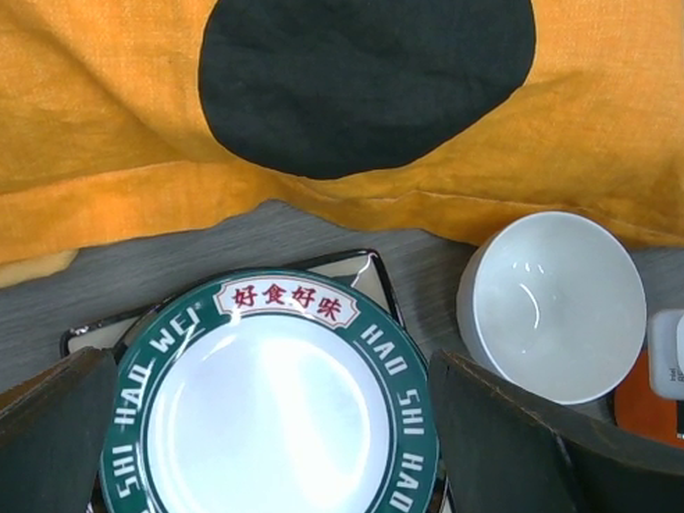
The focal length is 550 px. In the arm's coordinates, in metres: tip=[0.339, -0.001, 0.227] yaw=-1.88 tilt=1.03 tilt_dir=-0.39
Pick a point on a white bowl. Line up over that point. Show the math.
White bowl: at (551, 298)
Going straight down, the gripper lands at: (229, 369)
Offset right in the image ≈ 0.223 m
Offset up in the image ≈ 0.049 m
Image right, in the arm's axes = (cos(yaw), sin(yaw)) = (cos(-1.88), sin(-1.88)) = (-0.304, -0.953)
Image up, in the arm's axes = (-sin(yaw), cos(yaw)) = (0.953, -0.304)
Move = offset right × image right + offset up × image up = 0.223 × (-0.304, -0.953) + 0.049 × (0.953, -0.304) = (-0.021, -0.227) m
Target = tip + move = (0.339, -0.001) + (-0.021, -0.227) = (0.318, -0.228) m
Length of the move = √((-0.021)² + (-0.227)²) = 0.228 m
Lined up already (within 0.02 m)? 0.228 ≥ 0.02, so no
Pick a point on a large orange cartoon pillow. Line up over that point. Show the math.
Large orange cartoon pillow: at (38, 110)
Going straight down, the gripper lands at: (229, 369)
Offset right in the image ≈ -0.093 m
Offset up in the image ≈ 0.115 m
Image right, in the arm's axes = (cos(yaw), sin(yaw)) = (cos(-1.88), sin(-1.88)) = (-0.304, -0.953)
Image up, in the arm's axes = (-sin(yaw), cos(yaw)) = (0.953, -0.304)
Move = offset right × image right + offset up × image up = -0.093 × (-0.304, -0.953) + 0.115 × (0.953, -0.304) = (0.138, 0.054) m
Target = tip + move = (0.339, -0.001) + (0.138, 0.054) = (0.477, 0.053) m
Length of the move = √(0.138² + 0.054²) = 0.148 m
Lined up already (within 0.02 m)? 0.148 ≥ 0.02, so no
